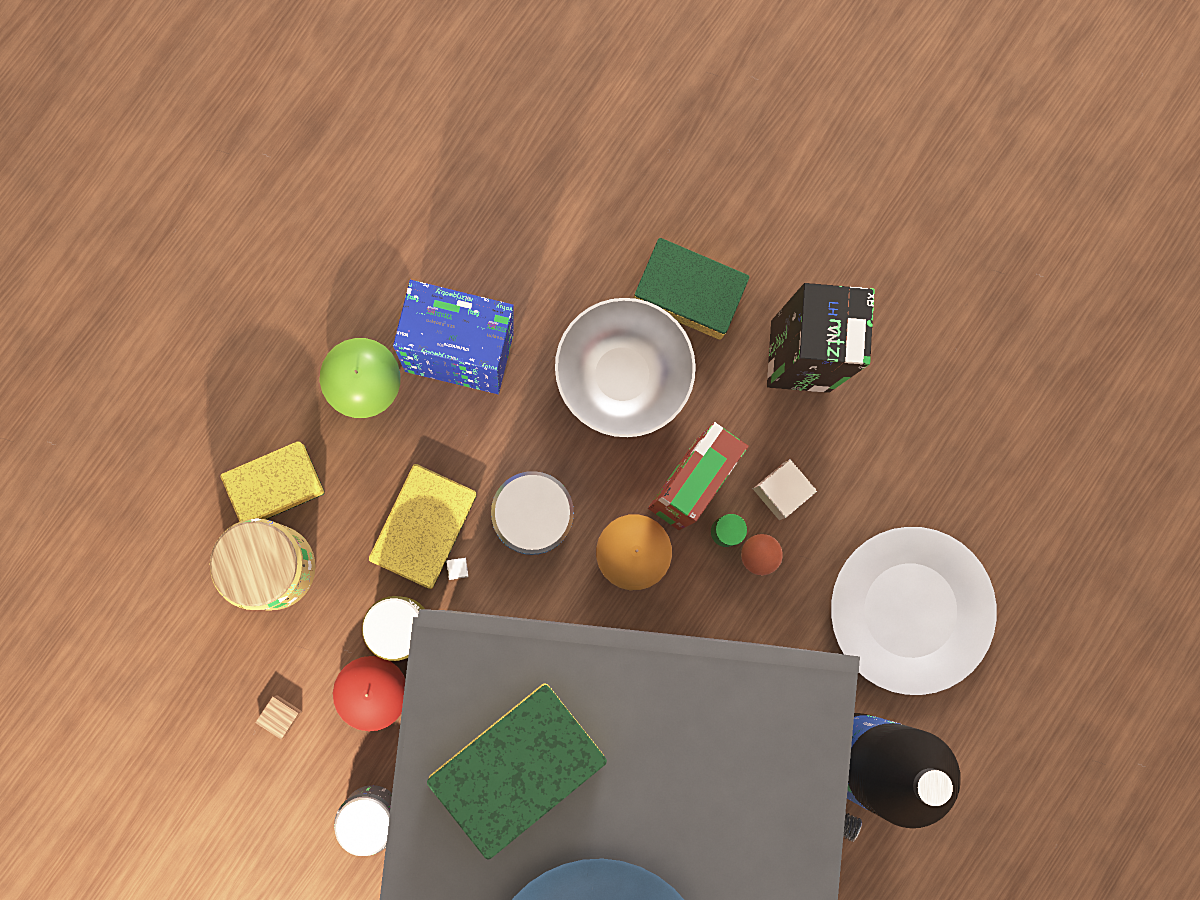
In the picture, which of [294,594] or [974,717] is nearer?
[294,594]

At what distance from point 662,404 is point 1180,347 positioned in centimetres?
56.8

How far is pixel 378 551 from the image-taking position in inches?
64.58

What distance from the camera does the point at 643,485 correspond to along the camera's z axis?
1687 mm

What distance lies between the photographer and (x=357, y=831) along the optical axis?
1539 millimetres

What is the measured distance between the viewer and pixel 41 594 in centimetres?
164.3

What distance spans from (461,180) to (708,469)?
0.435 metres

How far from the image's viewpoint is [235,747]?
5.373 ft

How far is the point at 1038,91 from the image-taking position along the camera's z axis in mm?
1754

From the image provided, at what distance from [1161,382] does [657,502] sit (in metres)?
0.582

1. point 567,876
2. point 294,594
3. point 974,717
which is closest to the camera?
point 567,876

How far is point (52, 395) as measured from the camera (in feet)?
5.459

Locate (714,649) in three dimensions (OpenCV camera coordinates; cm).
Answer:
(8.2, 14.3, 115.0)

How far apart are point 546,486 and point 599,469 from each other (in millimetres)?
70

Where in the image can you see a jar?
(262, 565)

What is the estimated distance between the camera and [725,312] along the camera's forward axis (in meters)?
1.669

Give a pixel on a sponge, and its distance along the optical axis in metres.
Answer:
[516,771], 1.105 metres

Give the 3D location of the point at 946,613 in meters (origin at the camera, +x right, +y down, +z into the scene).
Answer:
(0.365, 0.172, 1.686)

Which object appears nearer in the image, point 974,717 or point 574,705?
point 574,705
